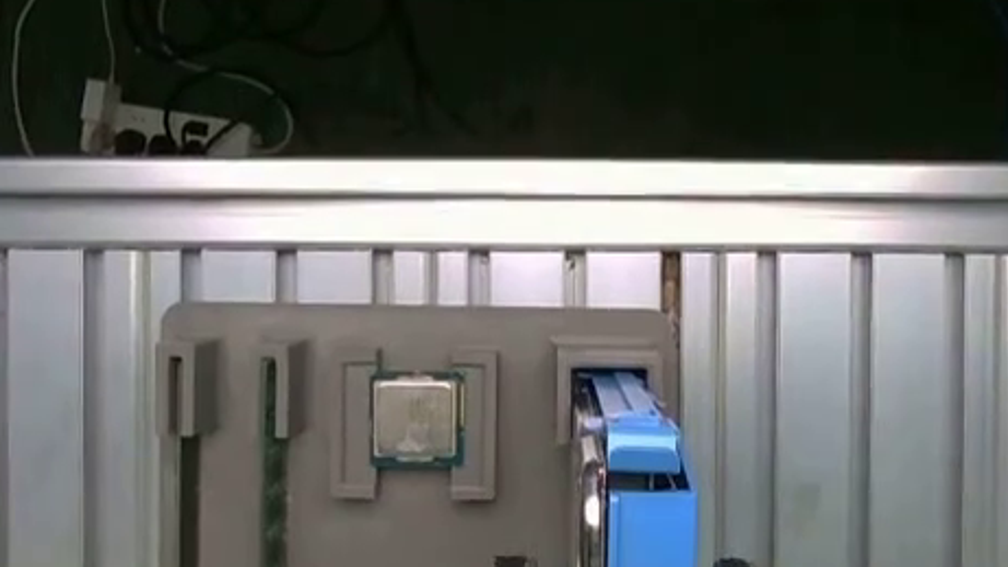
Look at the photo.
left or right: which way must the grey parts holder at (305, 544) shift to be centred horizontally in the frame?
right
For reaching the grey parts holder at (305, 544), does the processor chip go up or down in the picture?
down
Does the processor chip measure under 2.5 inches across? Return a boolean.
true
